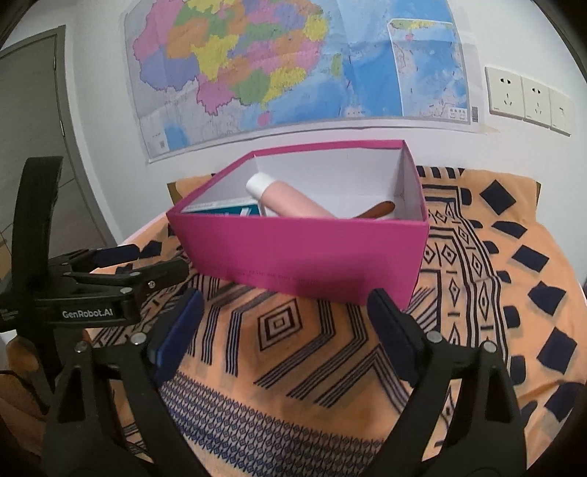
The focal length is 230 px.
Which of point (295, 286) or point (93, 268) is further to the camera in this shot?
point (295, 286)

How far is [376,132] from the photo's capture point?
0.355 meters

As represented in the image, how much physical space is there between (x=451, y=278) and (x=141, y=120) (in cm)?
89.1

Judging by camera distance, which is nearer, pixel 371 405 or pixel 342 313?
pixel 371 405

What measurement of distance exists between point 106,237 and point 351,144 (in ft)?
4.870

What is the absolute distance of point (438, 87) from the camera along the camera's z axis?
0.256 metres

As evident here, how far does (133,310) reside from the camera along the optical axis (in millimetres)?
100

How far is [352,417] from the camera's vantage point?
0.398 ft

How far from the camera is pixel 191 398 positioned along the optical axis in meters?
0.152

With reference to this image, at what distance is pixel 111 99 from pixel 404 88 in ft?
3.289

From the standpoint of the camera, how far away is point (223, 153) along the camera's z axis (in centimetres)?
52.6

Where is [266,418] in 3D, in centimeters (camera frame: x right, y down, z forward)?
(-1.4, 15.0, 13.3)

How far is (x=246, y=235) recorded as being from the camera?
0.218 m

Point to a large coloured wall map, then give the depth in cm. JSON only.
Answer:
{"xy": [294, 62], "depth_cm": 34.0}

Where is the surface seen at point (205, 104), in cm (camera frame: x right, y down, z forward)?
(-19.3, -30.8, 46.6)

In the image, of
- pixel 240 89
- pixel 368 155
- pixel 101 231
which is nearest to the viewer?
pixel 368 155

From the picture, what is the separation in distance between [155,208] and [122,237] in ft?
2.234

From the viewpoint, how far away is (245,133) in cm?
46.8
